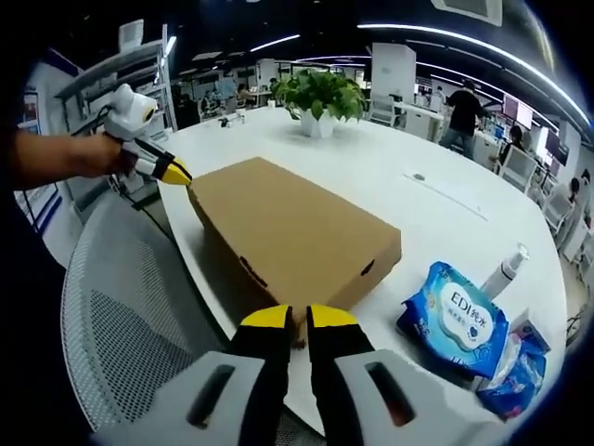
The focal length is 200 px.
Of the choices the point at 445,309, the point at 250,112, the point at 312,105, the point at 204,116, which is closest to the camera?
the point at 445,309

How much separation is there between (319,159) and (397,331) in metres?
0.515

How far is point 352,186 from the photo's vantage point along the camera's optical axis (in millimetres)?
455

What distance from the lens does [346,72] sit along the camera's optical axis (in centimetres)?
479.8

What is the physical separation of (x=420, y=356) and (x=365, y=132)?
94.0 centimetres

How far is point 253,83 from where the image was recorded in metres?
5.467

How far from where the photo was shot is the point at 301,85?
0.573m

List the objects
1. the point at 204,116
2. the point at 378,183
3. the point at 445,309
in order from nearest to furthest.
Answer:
the point at 445,309, the point at 378,183, the point at 204,116

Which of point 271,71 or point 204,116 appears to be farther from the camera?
point 271,71

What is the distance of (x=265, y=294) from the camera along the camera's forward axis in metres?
0.150

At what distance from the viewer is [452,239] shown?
11.91 inches

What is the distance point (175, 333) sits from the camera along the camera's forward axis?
0.166 metres

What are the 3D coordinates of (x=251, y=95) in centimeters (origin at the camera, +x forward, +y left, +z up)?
(495.3, 138.5, 378.0)

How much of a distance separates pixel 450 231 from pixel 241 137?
2.937 ft

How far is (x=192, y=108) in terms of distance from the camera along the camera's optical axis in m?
2.750

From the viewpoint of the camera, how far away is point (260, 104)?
521.1cm

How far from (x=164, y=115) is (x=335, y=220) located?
2.523 m

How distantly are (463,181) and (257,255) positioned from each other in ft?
2.342

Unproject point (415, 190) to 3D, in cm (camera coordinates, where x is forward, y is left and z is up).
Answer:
(44.0, -30.6, 7.5)

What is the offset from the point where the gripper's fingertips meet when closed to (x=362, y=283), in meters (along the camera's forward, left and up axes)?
(0.038, -0.048, -0.003)

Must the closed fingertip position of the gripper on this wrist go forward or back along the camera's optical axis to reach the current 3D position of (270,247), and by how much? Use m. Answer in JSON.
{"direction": "forward", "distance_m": 0.056}

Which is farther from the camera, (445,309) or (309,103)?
(309,103)

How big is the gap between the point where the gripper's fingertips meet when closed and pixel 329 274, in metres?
0.032

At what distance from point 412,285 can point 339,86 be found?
0.695m

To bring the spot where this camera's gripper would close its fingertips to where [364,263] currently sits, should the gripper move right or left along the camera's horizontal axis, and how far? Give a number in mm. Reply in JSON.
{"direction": "right", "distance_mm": 47}

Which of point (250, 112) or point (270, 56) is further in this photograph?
point (270, 56)

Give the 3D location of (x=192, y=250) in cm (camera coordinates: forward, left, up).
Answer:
(31.1, 18.8, -5.5)
